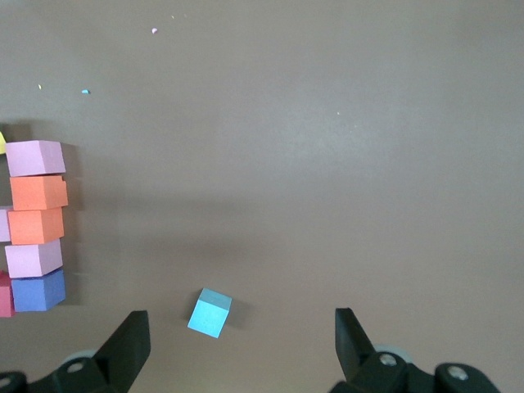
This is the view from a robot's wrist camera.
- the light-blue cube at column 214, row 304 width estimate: 5.9 centimetres
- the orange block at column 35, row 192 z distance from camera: 55.5 centimetres
